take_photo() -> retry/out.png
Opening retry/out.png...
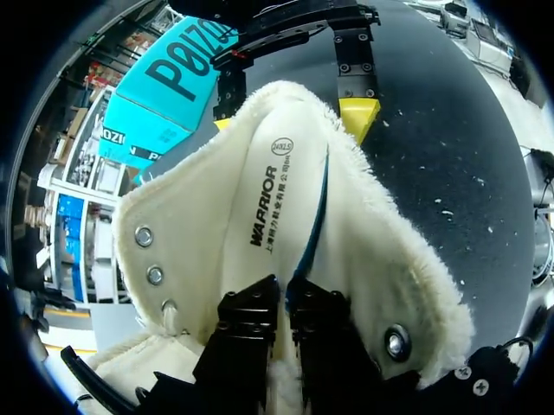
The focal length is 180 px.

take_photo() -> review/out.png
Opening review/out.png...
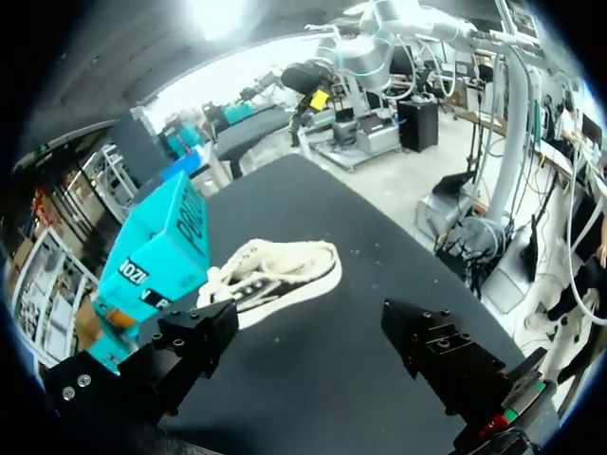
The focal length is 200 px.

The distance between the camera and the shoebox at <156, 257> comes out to 12.0 inches.
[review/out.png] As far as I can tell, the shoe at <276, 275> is 10.0 inches from the camera.
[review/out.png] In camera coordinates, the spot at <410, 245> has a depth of 12.7 inches.
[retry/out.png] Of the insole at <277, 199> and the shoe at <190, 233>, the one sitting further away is the insole.
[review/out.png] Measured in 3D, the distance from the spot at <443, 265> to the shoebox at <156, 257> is 20.4 inches.
